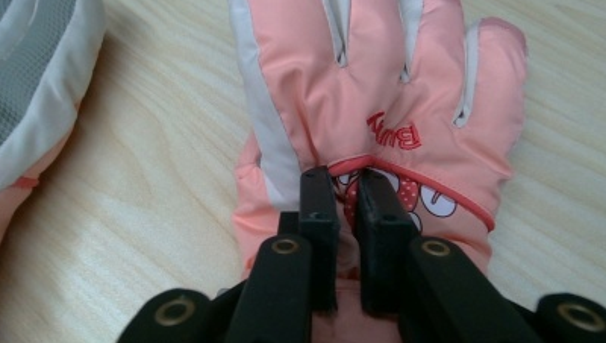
Operator: Find the difference in distance from the camera, pixel (520, 22) versus pixel (403, 157).
Robot: around 0.06m
Operator: What is the depth value of the pink glove near (382, 94)?
Robot: around 0.10m
Operator: Taking pixel (306, 181) as the reference, how far behind it is pixel (11, 38) in depth?
Robot: around 0.04m
Operator: Determine whether pixel (85, 56) or pixel (388, 102) is closer to the camera.
Robot: pixel (388, 102)
Operator: How far back from the lens is pixel (161, 138)?
Robot: around 0.14m
Operator: Estimate the real-world distance between pixel (403, 157) and the pink glove near (382, 94).
Robot: around 0.02m
